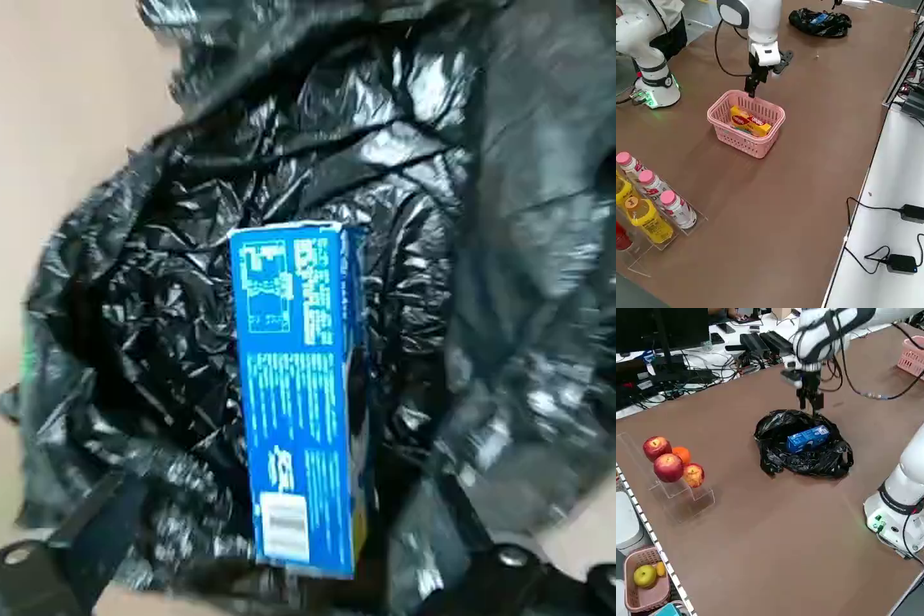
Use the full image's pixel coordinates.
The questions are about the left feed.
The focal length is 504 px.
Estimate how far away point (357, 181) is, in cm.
27.7
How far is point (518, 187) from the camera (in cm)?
17.8
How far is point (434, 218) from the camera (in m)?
0.272
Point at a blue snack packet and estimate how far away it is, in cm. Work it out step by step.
Pixel: (297, 387)
Edges: (296, 222), (296, 573)
Apparent size = 573 - 222 = 351 px
Real size ≈ 18.2 cm
Distance = focal length × real size / apparent size = 504 × 18.2 / 351 = 26.1 cm
